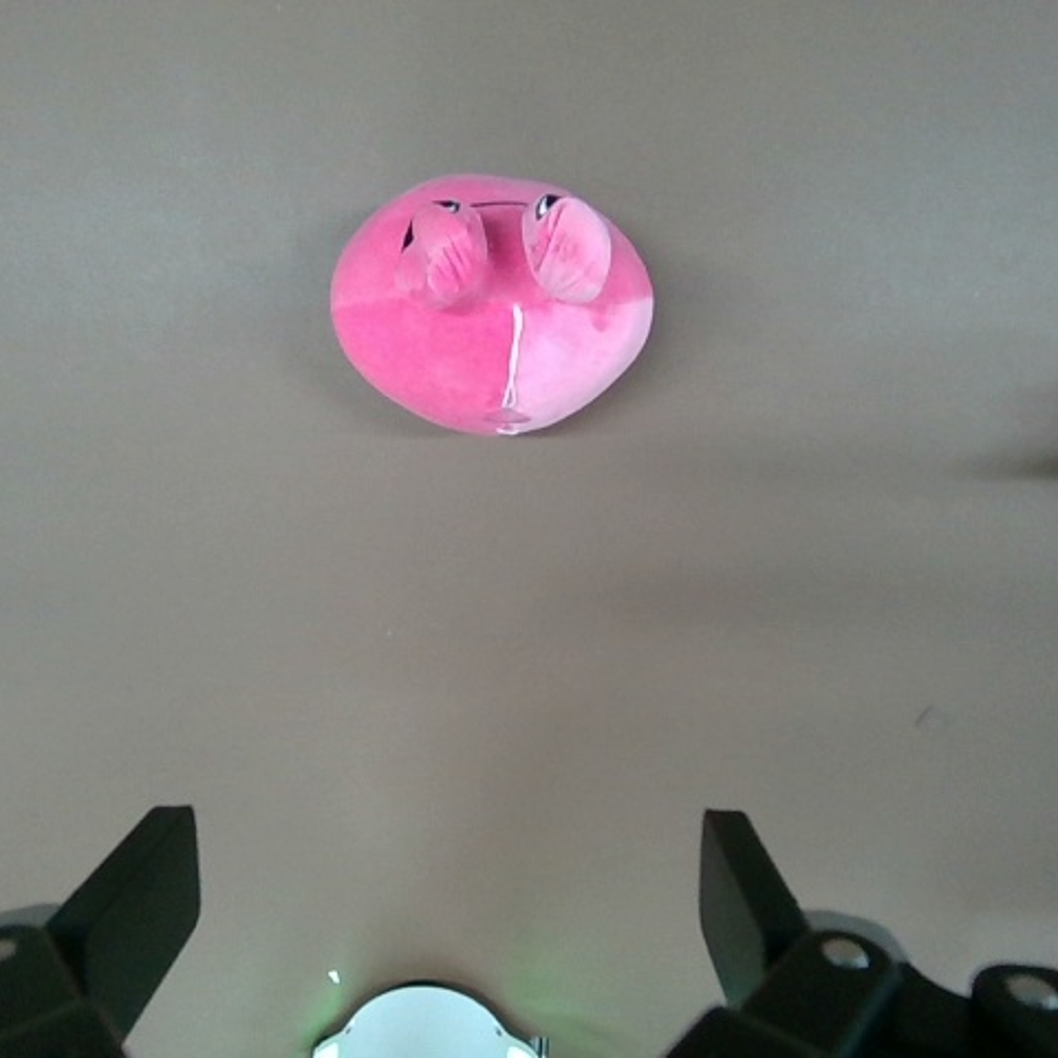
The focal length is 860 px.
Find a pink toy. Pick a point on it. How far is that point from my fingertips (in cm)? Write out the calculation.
Where the fingertips would meet: pixel (449, 861), depth ~ 16.4 cm
Pink toy: pixel (488, 303), depth ~ 44.1 cm
Ahead = object depth - fingertip depth = 44.1 - 16.4 = 27.7 cm
Right of the fingertips ~ 0.3 cm
Down from the fingertips ~ -18.4 cm
Distance = sqrt(ahead**2 + right**2 + down**2) = sqrt(27.7**2 + 0.3**2 + (-18.4)**2) = 33.3 cm
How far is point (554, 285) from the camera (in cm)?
42.1
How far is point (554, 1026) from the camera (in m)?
0.719
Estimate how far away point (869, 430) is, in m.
0.607
